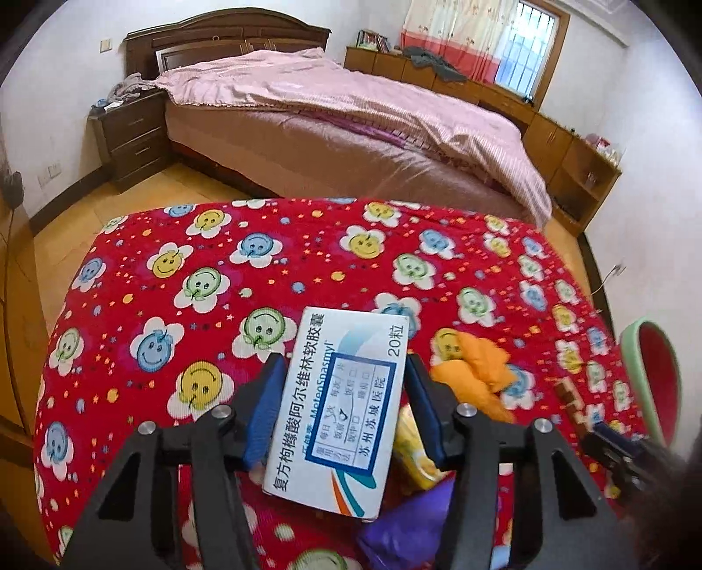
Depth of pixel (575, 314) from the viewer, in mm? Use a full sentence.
From where the picture was taken, pixel (575, 314) is about 221 millimeters away.
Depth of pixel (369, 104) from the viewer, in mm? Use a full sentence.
From where the picture was taken, pixel (369, 104) is about 741 millimeters away.
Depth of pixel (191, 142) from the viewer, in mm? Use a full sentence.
From where the picture was taken, pixel (191, 142) is about 1070 millimeters away.
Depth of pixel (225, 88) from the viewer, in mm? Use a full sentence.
From where the picture was taken, pixel (225, 88) is about 909 millimeters away.
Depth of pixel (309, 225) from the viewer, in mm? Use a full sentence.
From where the picture was taken, pixel (309, 225) is about 225 millimeters away.
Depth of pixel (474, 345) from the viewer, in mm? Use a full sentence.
From where the picture was taken, pixel (474, 345) is about 156 millimeters away.
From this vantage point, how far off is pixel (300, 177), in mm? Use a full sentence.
The range from the camera to pixel (300, 177) is 889 millimeters.
